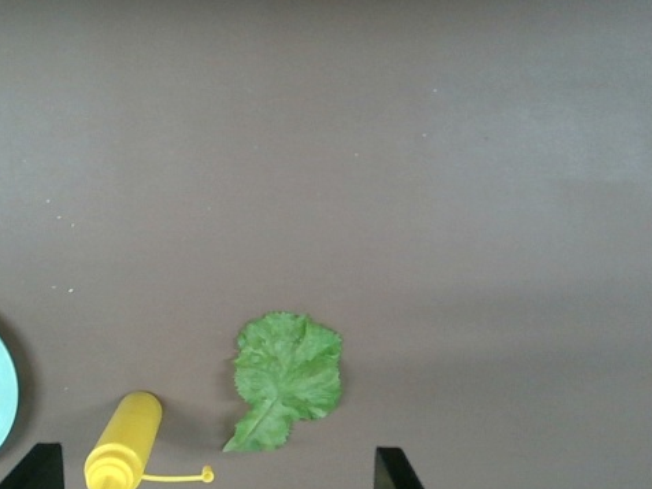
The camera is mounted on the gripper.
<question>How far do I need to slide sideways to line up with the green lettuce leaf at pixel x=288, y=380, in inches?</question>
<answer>Right 1.8 inches</answer>
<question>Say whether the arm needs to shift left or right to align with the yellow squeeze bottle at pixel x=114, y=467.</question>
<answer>Left</answer>
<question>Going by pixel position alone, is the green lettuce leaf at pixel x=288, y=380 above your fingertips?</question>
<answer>Yes</answer>
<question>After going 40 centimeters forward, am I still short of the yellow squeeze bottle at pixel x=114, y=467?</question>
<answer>No</answer>
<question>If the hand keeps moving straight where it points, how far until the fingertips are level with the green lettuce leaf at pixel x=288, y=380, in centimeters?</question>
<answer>38.2 centimeters</answer>
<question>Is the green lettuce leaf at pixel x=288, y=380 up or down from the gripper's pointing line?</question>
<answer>Down</answer>
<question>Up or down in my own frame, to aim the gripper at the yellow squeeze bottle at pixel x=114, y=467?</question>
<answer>Down</answer>
